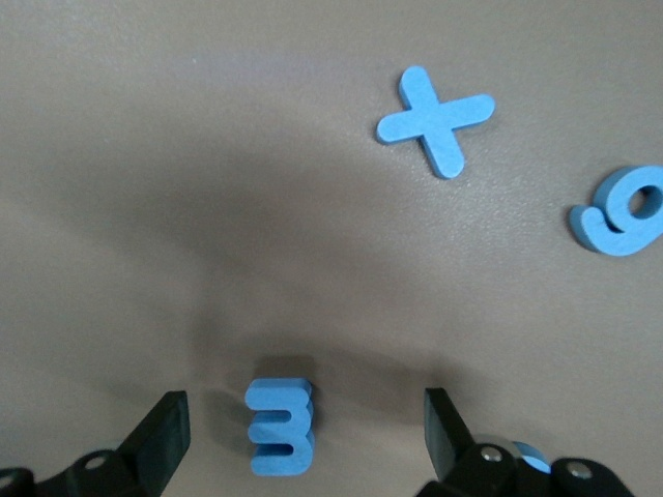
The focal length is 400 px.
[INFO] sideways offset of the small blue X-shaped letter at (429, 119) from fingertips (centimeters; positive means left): -4.2
